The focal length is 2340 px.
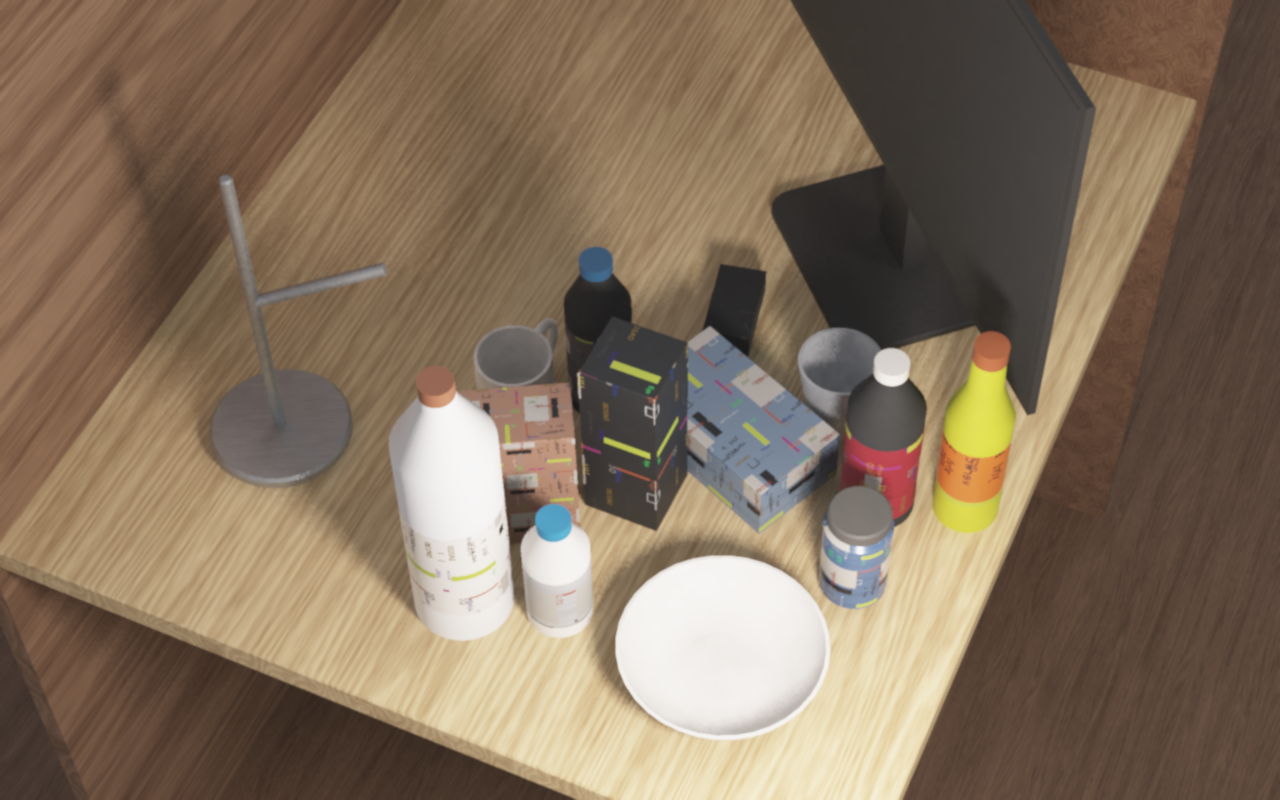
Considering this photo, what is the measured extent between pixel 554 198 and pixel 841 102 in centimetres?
32.3

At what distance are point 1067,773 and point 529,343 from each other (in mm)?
1013

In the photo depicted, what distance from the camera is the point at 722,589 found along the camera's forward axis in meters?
2.043

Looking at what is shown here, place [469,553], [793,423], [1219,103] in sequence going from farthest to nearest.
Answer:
[1219,103] → [793,423] → [469,553]

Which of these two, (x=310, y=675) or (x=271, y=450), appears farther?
(x=271, y=450)

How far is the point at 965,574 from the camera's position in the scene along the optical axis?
2.073 m

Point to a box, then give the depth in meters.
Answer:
[736,304], 2.229 meters

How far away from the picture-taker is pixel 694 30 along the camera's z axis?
249.9cm

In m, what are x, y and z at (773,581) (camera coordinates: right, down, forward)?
(0.116, 0.158, 2.030)

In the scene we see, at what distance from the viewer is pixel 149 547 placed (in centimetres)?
210.2

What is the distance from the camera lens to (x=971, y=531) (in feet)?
6.884

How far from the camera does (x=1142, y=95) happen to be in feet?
7.975

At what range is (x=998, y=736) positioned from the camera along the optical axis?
2830mm

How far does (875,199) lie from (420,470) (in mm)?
682

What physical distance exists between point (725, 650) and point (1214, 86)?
1.803m

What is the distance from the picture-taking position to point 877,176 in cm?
235.3

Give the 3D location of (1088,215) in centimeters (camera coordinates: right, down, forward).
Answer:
(44.7, -18.4, 233.0)

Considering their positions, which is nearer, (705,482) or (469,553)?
(469,553)
